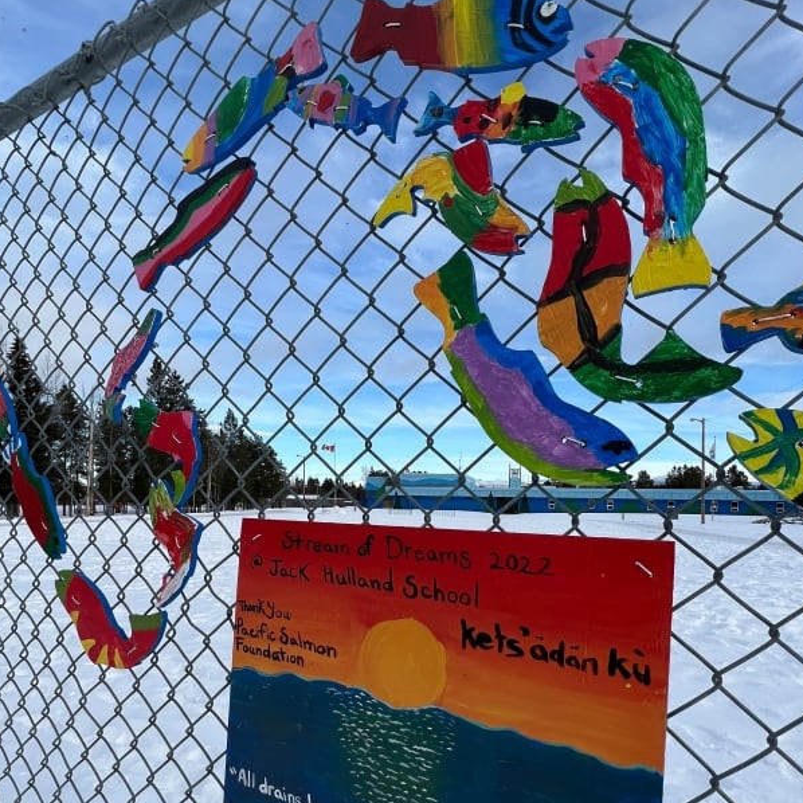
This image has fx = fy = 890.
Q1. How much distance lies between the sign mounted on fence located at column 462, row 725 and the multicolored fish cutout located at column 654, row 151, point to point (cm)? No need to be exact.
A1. 68

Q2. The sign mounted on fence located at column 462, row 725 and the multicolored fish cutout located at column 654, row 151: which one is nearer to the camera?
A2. multicolored fish cutout

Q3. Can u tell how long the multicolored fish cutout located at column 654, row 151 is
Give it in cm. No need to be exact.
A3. 26

